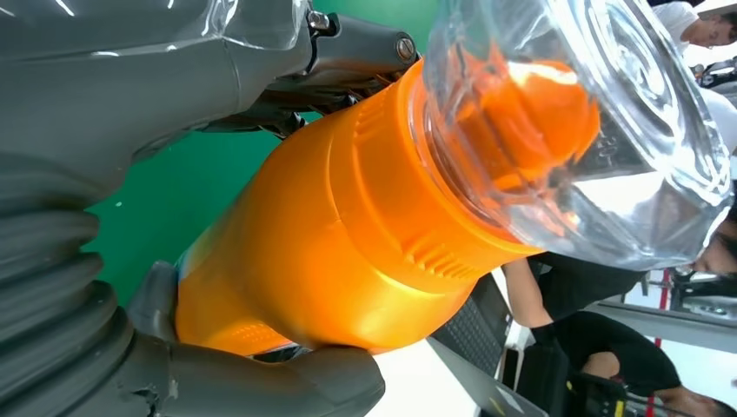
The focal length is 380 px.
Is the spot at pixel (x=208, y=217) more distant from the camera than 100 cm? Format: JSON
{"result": false}
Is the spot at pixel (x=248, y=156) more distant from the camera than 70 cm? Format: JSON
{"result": false}
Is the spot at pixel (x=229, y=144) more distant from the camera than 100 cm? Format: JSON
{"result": false}
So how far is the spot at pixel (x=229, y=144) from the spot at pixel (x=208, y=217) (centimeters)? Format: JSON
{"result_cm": 8.9}
